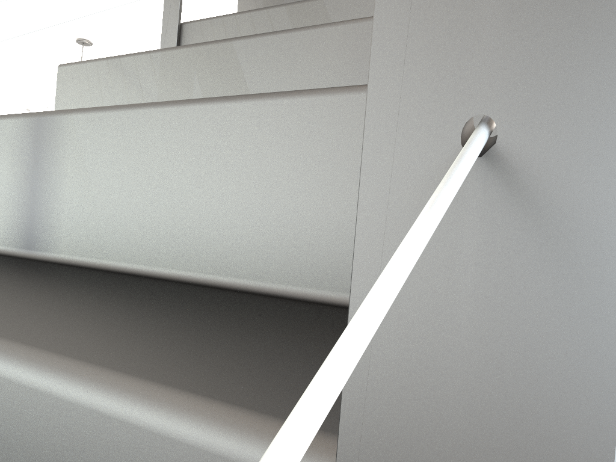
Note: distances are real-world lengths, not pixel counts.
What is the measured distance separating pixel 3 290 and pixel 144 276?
6.6 inches

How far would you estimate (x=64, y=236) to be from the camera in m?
0.56

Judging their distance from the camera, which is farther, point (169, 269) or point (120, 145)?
point (120, 145)

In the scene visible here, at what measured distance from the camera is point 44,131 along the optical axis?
23.1 inches

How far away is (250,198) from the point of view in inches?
17.4

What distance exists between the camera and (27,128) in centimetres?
60

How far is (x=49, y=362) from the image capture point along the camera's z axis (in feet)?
0.59

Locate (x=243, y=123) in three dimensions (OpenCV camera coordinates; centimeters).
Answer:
(-5, -10, 45)

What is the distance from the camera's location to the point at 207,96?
2.60 ft

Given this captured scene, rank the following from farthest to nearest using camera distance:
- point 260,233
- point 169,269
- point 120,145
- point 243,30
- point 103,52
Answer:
point 103,52 → point 243,30 → point 120,145 → point 169,269 → point 260,233

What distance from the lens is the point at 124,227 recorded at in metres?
0.52

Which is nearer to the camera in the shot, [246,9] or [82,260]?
[82,260]

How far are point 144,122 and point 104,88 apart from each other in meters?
0.47

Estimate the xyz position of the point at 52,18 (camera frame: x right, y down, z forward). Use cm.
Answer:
(-127, -112, 264)

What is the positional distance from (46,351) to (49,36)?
3.26m

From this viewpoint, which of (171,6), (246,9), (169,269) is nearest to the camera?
(169,269)

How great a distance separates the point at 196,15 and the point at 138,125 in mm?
2193

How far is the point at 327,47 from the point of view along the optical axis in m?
0.69

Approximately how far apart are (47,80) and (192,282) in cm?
401

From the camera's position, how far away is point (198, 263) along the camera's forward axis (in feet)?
1.54

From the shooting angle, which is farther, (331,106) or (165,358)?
(331,106)

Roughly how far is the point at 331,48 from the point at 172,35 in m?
0.61

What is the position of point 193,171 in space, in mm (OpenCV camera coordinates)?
(-102, -65, 474)
